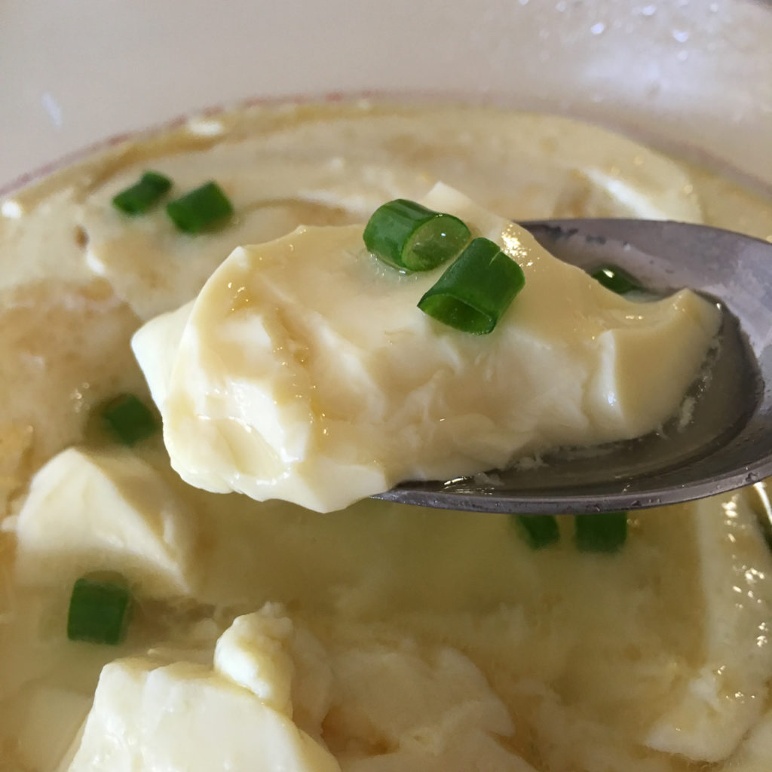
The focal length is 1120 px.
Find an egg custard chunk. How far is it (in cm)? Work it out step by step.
Location: (396, 374)
Opposite edges: (147, 378), (707, 346)
Apparent span = √((707 − 147)² + (378 − 346)²) = 561 px
Actual span ≈ 5.4 cm
Distance from the camera = focal length × actual span / apparent span = 1120 × 5.4 / 561 = 10.8 cm
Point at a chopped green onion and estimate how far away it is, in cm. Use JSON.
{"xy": [475, 289], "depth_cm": 10.4}
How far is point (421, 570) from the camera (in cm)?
13.1
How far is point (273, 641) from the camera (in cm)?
10.9
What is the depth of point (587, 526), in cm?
12.9
